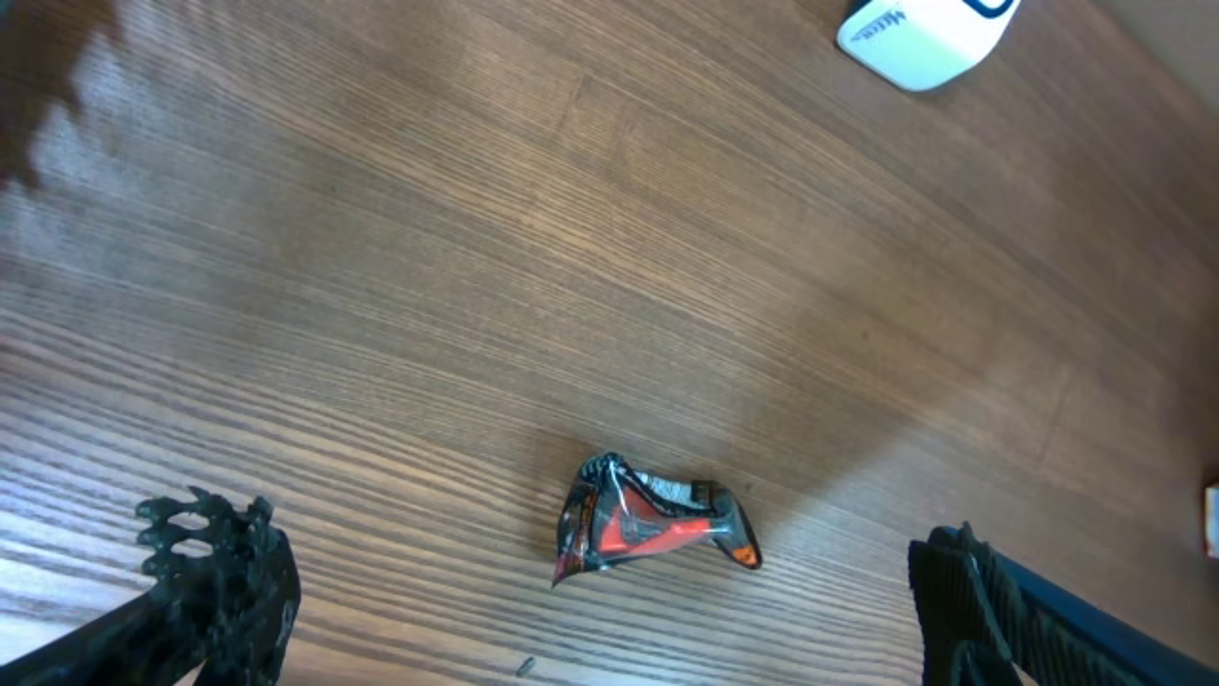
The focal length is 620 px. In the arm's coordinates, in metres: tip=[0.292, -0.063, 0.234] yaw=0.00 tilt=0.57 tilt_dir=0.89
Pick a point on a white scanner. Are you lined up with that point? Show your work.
White scanner: pixel (920, 39)
Where the gripper would land: (432, 394)
Error right in the image: about 0.291 m
Error up in the image: about 0.222 m
Image right, in the arm's axes = (cos(yaw), sin(yaw)) = (cos(0.00), sin(0.00)) = (1.000, 0.000)
Image up, in the arm's axes = (-sin(yaw), cos(yaw)) = (0.000, 1.000)
Move = error right * image right + error up * image up = 0.291 * (1.000, 0.000) + 0.222 * (0.000, 1.000) = (0.291, 0.222) m
Target = tip + move = (0.292, -0.063) + (0.291, 0.222) = (0.583, 0.159) m
Distance to move = sqrt(0.291^2 + 0.222^2) = 0.366 m
Lined up (within 0.02 m)? 0.366 >= 0.02, so no
